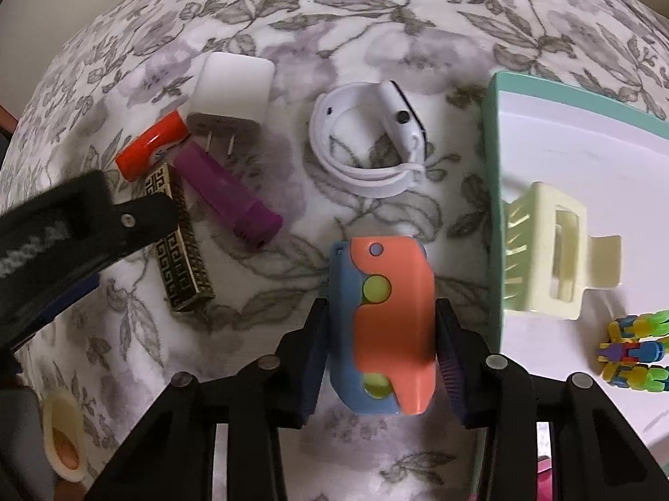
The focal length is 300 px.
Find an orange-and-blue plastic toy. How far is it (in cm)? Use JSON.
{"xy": [381, 279], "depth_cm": 10.7}
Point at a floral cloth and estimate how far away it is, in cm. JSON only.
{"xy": [429, 15], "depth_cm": 16.7}
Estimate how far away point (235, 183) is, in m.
0.13
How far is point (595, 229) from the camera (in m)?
0.13
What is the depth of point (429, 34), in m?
0.16
